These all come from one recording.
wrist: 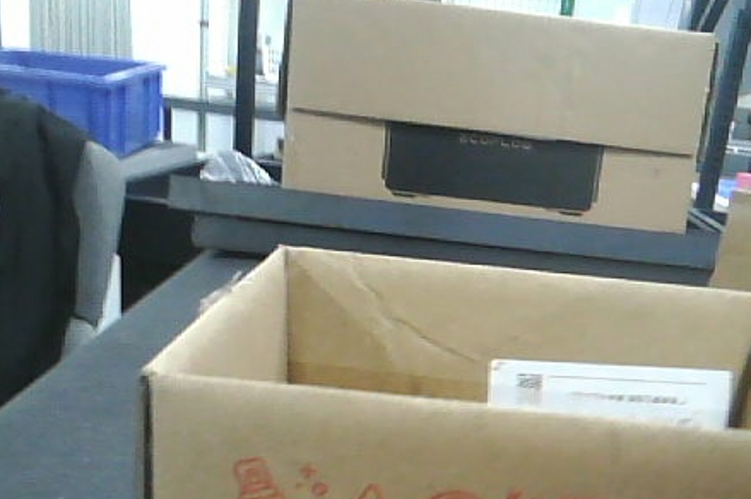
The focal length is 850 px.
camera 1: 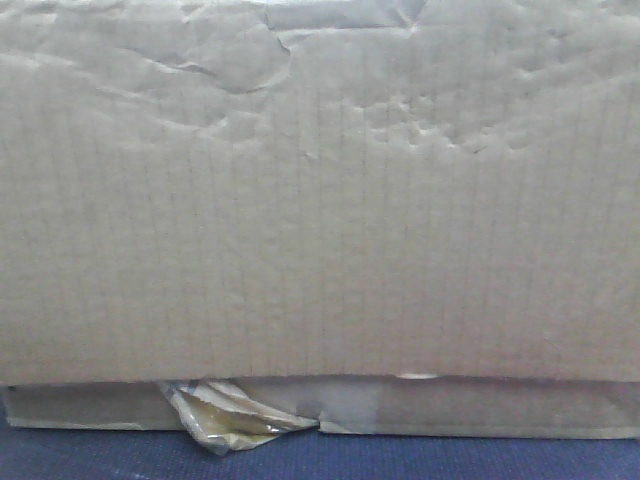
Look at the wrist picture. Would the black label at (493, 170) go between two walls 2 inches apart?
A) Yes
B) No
B)
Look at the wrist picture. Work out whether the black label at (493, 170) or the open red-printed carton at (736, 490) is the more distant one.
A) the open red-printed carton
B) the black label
B)
